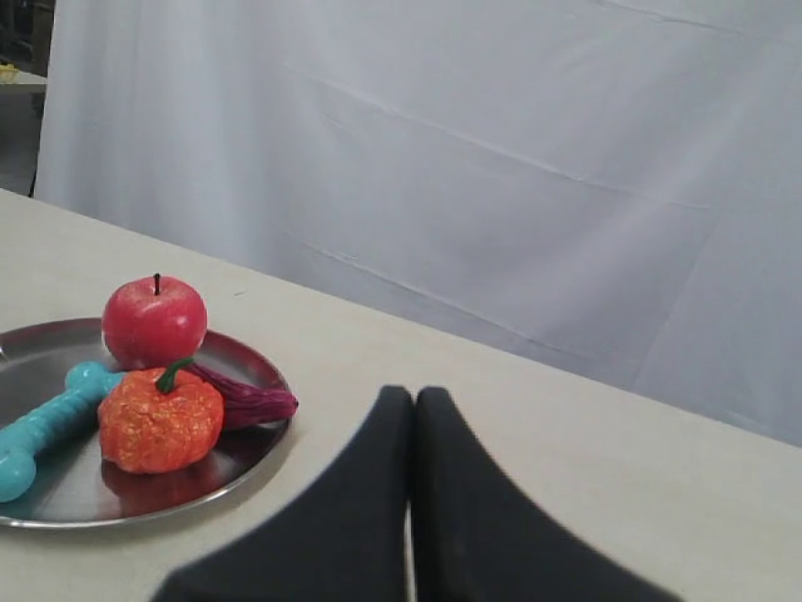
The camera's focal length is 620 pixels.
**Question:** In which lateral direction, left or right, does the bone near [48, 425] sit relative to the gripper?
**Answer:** Left

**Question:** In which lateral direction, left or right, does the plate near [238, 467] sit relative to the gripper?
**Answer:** Left

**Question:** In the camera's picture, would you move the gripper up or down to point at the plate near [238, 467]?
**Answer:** Down

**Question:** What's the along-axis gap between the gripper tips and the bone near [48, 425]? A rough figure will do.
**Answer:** 25 centimetres

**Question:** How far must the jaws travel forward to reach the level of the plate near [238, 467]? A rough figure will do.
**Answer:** 26 centimetres

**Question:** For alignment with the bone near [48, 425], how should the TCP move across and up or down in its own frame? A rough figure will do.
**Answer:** Left by 23 centimetres; down by 16 centimetres

